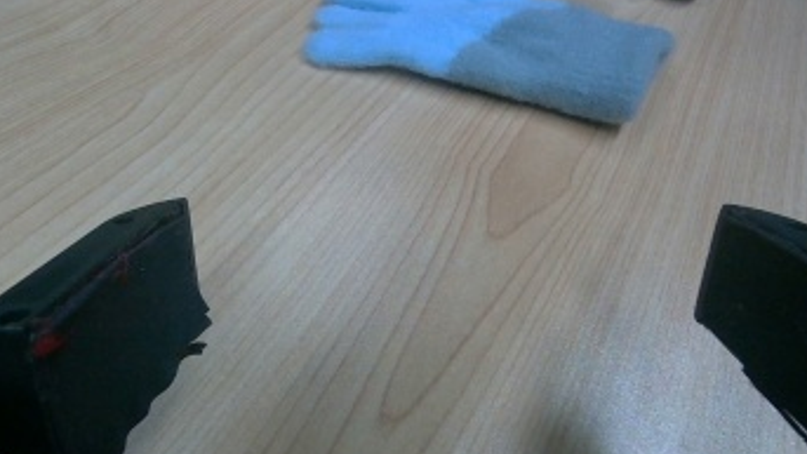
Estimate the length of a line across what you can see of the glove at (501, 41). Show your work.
Physical size ≈ 13.2 cm
Endpoints: (323, 5), (655, 72)
Size in pixels = √((655 - 323)² + (72 - 5)²) = 339 px
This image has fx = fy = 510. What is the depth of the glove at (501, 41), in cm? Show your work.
Depth = focal length × physical size / size in pixels = 510 × 13.2 / 339 = 19.9 cm
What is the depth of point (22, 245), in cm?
13.7
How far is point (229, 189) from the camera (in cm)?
15.4
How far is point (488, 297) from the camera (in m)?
0.13
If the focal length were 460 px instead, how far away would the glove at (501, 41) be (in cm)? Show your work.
Depth = focal length × physical size / size in pixels = 460 × 13.2 / 339 = 17.9 cm
